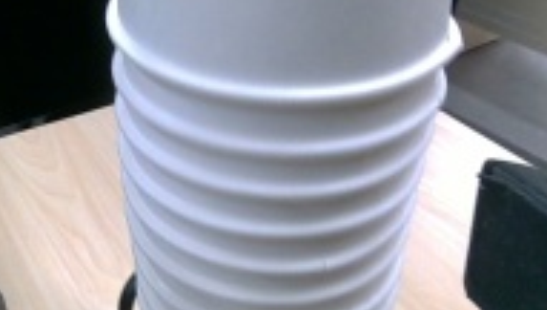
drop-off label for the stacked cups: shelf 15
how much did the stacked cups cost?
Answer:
i can't tell the price of the cups from the photo.
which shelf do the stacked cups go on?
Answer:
they go on shelf 15.
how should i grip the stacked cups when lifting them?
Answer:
gently, without squeezing too hard
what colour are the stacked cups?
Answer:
white
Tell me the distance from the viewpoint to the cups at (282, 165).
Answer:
5.6 inches
